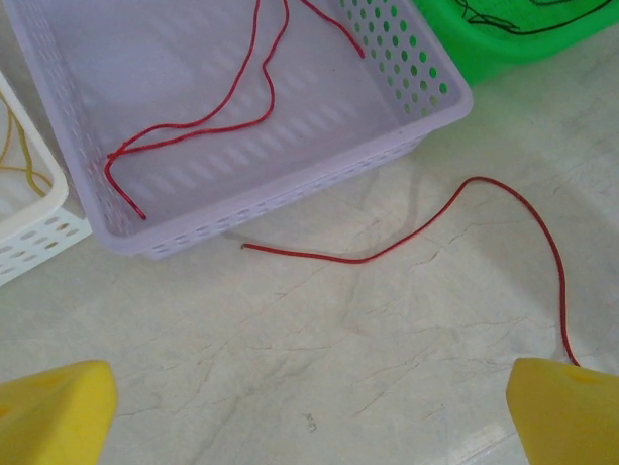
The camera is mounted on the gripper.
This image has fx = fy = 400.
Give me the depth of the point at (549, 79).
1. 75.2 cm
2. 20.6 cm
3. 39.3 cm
3
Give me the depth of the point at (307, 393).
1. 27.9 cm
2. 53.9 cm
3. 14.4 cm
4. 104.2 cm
1
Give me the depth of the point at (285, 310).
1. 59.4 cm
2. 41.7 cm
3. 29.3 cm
3
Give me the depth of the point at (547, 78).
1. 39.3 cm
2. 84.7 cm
1
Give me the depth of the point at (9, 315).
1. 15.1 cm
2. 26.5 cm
2
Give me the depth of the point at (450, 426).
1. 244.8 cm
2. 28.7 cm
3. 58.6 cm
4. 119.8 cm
2
